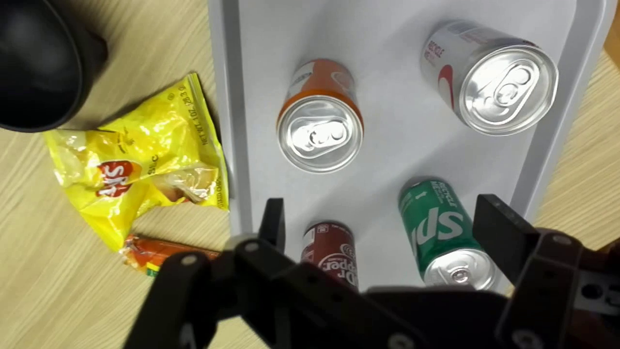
### Against the silver can at (450,63), is the grey tray at (387,145) nearer to or farther from the camera? Reply closer or farther.
farther

### Which direction, right or left, would a robot push the dark red Dr Pepper can at (332,247) to get it to the green Sprite can at (431,213)?
right

### Is the silver can at (450,63) down or up from the dark red Dr Pepper can at (332,247), going by the image?
up

